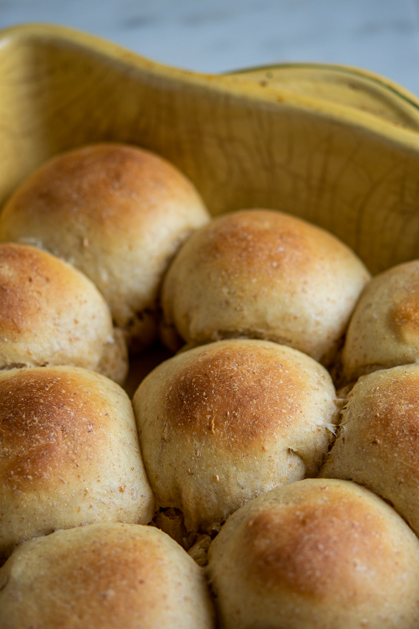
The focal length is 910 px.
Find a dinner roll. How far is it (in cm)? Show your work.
Location: (263, 283)
Edges: (165, 279), (363, 287)
Size in pixels = sqrt((363 - 165)^2 + (287 - 279)^2) = 198 px
Actual size ≈ 6.2 cm
Distance from the camera = focal length * actual size / size in pixels = 910 * 6.2 / 198 = 28.5 cm
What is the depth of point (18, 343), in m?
0.269
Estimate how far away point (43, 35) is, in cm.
34.4
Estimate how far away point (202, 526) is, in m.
0.246
